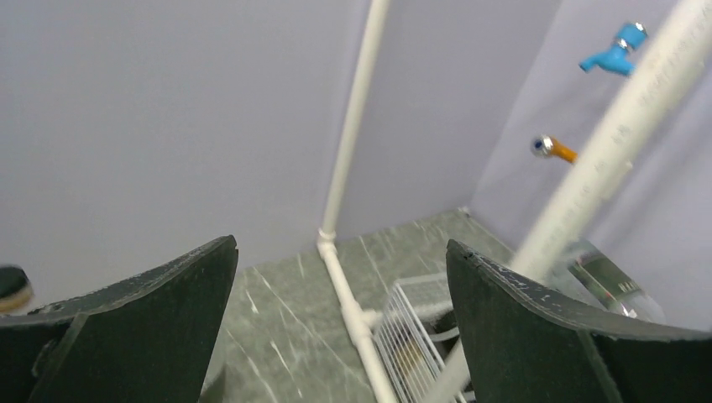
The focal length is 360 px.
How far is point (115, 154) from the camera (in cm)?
44.0
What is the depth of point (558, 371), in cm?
6.7
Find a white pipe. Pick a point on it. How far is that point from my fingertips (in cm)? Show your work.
Where the fingertips would meet: pixel (340, 246), depth ≈ 14.9 cm
White pipe: pixel (671, 66), depth ≈ 18.4 cm
Ahead = object depth − fingertip depth = 18.4 − 14.9 = 3.5 cm
Right of the fingertips ≈ 16.8 cm
Down from the fingertips ≈ -8.8 cm
Straight-line distance = √(ahead² + right² + down²) = √(3.5² + 16.8² + (-8.8)²) = 19.3 cm
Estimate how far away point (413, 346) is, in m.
0.460
